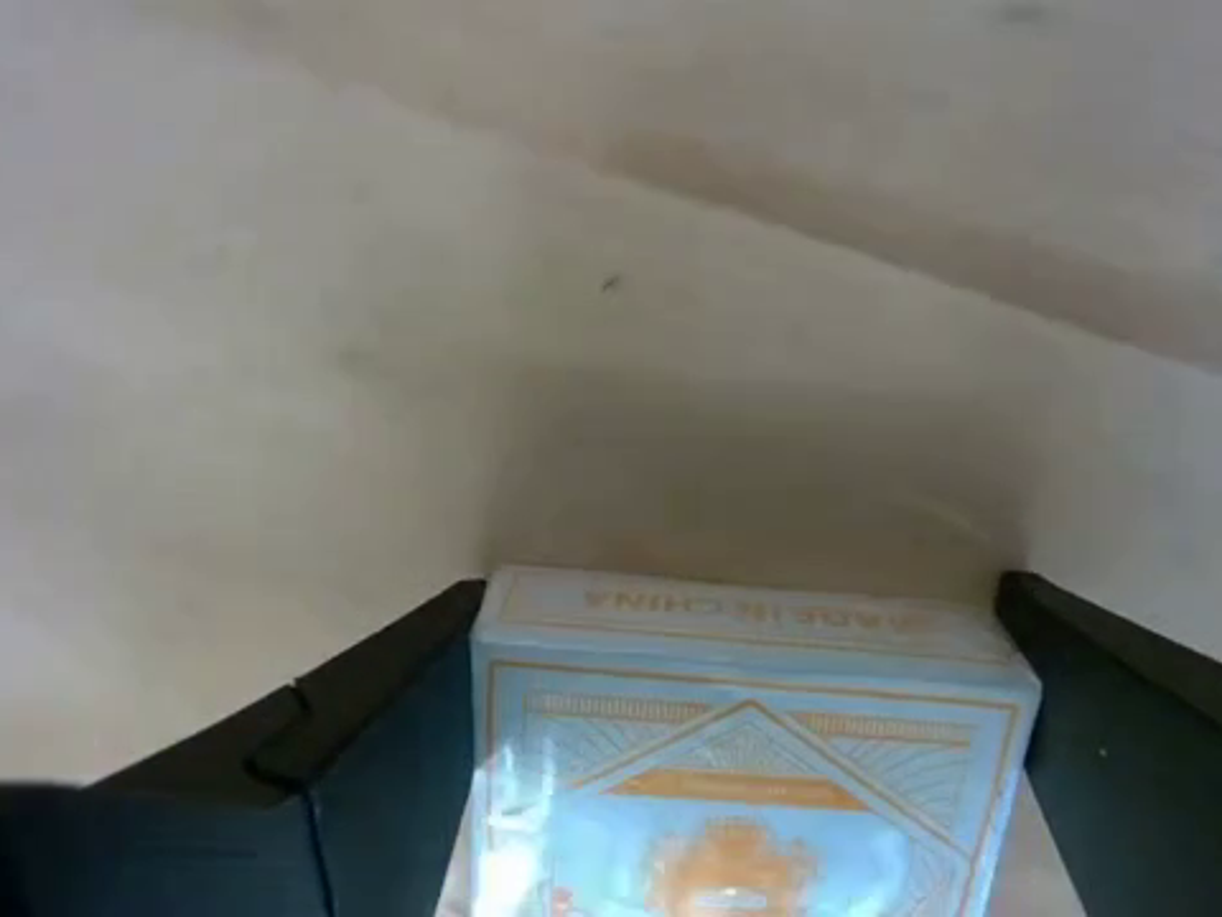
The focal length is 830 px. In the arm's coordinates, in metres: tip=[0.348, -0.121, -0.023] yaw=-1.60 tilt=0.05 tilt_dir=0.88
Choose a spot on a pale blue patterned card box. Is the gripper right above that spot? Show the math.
Pale blue patterned card box: at (752, 742)
Where the gripper would land: (747, 609)
Gap right in the picture ≈ 0.000 m
Gap up in the picture ≈ -0.002 m
Picture right, in the arm's axes = (cos(yaw), sin(yaw)) = (cos(-1.60), sin(-1.60)) = (-0.029, -1.000)
Picture up, in the arm's axes = (-sin(yaw), cos(yaw)) = (1.000, -0.029)
Move = gap right × picture right + gap up × picture up = 0.000 × (-0.029, -1.000) + (-0.002) × (1.000, -0.029) = (-0.002, 0.000) m
Goal = tip + move = (0.348, -0.121) + (-0.002, 0.000) = (0.346, -0.121) m
Distance to move = √((-0.002)² + 0.000²) = 0.002 m
Lined up (within 0.02 m)? 0.002 < 0.02, so yes
